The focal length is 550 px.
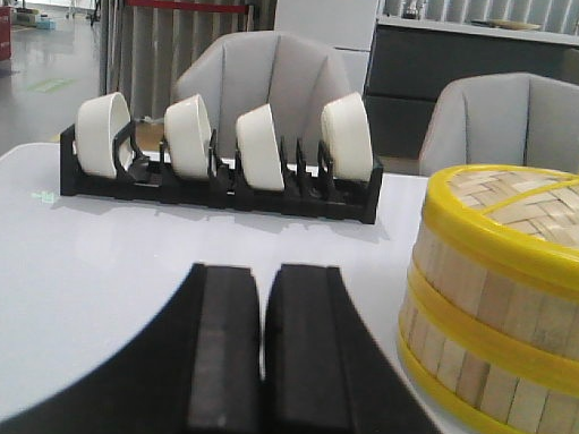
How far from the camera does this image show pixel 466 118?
107.9cm

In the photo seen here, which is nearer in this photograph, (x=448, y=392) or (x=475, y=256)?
(x=475, y=256)

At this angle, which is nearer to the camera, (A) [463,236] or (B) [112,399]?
(B) [112,399]

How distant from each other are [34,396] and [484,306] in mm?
300

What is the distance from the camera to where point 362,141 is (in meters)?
0.70

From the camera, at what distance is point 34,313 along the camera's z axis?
1.479ft

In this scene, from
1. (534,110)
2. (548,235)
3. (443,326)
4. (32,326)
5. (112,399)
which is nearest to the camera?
(112,399)

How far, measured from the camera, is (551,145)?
1113mm

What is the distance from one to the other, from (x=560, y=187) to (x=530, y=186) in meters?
0.02

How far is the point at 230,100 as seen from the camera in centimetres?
150.0

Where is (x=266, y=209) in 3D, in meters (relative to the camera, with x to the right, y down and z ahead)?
(-0.029, -0.010, 0.710)

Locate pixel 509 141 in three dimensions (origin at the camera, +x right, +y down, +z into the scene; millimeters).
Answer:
(430, -150, 1110)

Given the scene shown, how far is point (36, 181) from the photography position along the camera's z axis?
71.5cm

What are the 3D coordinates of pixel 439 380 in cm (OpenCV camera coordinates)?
(10.7, 11.6, 41.5)

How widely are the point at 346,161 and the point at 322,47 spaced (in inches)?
34.60

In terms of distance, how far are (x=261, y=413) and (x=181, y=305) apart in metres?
0.03

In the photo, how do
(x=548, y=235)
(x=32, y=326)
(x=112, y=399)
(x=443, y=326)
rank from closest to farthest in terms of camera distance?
(x=112, y=399), (x=548, y=235), (x=443, y=326), (x=32, y=326)

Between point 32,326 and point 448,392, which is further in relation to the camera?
point 32,326

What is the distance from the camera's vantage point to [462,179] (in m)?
0.45

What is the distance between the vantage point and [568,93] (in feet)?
3.64

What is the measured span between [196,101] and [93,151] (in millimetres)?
146

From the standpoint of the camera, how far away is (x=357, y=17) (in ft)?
9.97

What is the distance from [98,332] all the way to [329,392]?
39.6 cm
